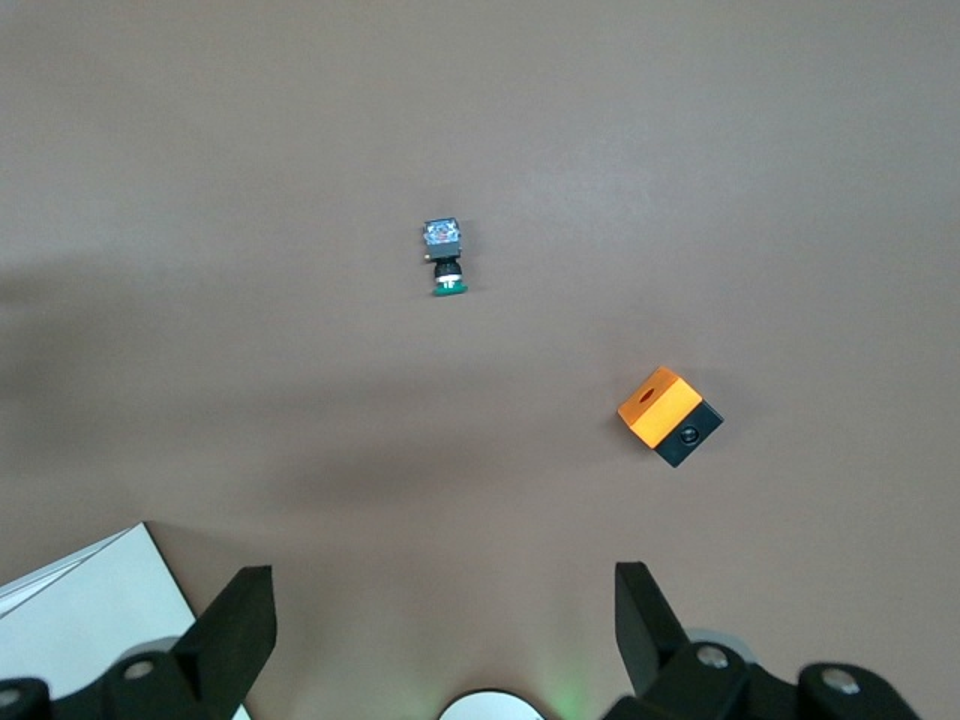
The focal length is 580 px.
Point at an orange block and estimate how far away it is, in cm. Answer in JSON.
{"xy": [665, 398], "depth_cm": 58.4}
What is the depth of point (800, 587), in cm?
69.2
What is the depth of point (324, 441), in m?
0.69
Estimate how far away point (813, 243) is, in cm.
62.5
